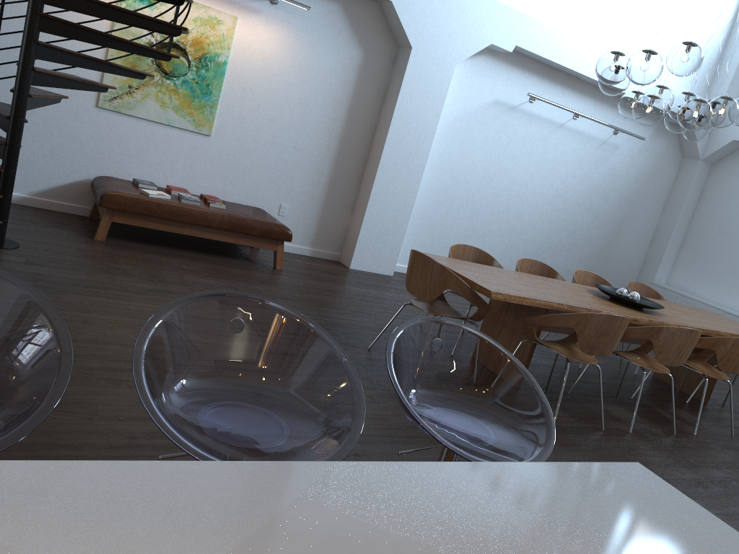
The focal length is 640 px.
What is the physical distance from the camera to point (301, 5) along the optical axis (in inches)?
249

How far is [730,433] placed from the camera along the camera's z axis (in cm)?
529

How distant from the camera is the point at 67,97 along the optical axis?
5420 mm

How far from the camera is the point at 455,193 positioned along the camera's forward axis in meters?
8.14

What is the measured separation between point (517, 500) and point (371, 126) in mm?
6446

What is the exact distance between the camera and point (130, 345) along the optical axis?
3626 mm

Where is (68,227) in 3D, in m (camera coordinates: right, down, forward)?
(-2.68, -0.44, 5.70)

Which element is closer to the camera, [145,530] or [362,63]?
[145,530]

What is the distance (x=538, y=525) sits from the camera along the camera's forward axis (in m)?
1.21

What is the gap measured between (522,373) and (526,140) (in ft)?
22.9

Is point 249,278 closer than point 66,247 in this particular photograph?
No

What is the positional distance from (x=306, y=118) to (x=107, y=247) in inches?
103

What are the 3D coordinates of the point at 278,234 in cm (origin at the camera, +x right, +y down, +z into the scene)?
(-89, -42, 627)

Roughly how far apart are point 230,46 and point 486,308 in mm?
3863

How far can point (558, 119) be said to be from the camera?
8500mm

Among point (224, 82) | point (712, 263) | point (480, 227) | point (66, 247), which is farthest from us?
point (712, 263)

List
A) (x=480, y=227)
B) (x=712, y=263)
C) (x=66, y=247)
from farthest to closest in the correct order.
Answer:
(x=712, y=263) → (x=480, y=227) → (x=66, y=247)

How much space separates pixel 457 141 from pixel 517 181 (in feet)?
3.72

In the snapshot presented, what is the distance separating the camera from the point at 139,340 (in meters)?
1.34

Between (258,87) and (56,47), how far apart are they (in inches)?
95.0

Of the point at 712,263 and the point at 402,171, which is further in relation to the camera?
the point at 712,263

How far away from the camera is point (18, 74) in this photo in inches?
174

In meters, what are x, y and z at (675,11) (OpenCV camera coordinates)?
(4.22, -3.66, 8.81)
